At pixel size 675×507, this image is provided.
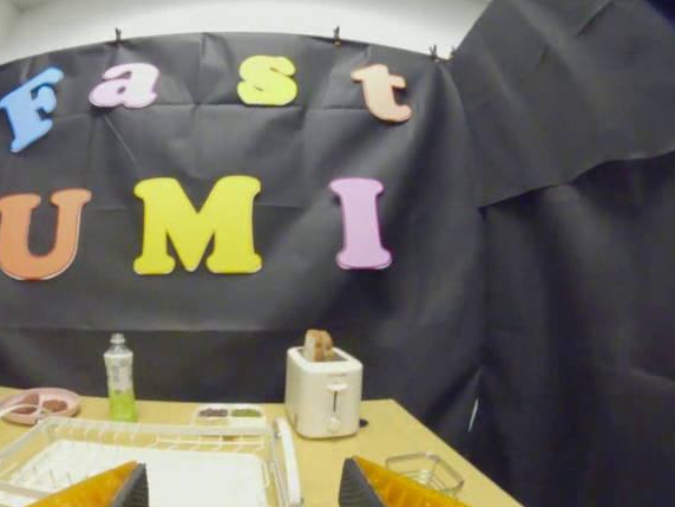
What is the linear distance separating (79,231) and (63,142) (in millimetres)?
359

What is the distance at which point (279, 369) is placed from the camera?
3.315 ft

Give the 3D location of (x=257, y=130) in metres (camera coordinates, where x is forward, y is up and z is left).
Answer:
(1.107, 0.443, 0.221)

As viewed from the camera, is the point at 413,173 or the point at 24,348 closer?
the point at 24,348

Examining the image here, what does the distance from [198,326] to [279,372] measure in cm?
27.1

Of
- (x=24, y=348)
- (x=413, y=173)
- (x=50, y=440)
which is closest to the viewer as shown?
(x=50, y=440)

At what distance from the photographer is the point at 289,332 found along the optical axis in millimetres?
1036

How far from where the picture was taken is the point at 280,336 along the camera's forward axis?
1026 millimetres

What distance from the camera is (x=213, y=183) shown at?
41.20 inches

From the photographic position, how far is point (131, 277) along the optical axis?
3.072ft

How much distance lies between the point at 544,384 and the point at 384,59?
1356mm

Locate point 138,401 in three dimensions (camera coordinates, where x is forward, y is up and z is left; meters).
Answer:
(0.879, -0.465, 0.546)

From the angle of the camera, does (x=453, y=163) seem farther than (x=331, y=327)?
Yes

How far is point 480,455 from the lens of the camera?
1022 mm

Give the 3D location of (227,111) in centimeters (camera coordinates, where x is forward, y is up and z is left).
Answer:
(109.0, 52.6, 31.2)

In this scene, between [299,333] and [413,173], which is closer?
[299,333]

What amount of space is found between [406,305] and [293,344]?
0.377 meters

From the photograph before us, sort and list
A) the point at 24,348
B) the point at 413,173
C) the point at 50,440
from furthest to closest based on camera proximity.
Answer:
the point at 413,173 → the point at 24,348 → the point at 50,440

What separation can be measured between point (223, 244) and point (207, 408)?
0.514 metres

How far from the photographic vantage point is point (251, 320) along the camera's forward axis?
1.009 m

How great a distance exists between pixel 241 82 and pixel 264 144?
0.290m

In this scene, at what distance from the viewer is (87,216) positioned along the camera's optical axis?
91.7 cm

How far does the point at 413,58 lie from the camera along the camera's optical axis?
53.27 inches
